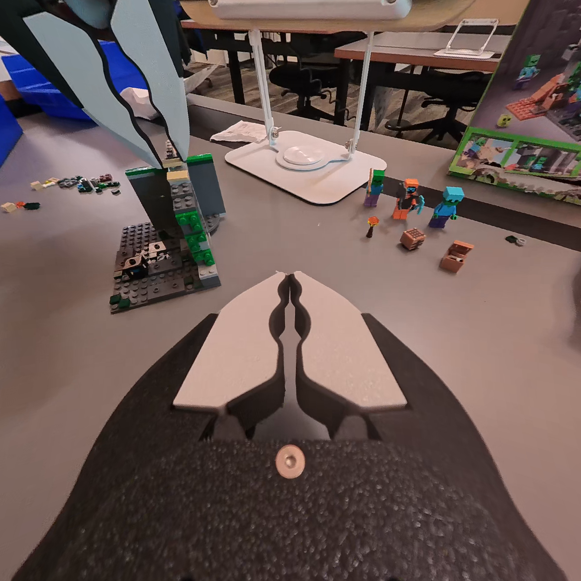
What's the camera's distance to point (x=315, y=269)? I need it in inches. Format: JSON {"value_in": 9.6}
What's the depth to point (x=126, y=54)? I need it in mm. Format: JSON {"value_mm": 152}
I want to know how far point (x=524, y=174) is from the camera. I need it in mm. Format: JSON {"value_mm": 308}
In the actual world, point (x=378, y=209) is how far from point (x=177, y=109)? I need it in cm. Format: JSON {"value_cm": 23.4}
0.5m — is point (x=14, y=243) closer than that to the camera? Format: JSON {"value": true}
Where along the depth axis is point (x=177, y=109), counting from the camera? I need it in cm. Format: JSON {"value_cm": 17.8}
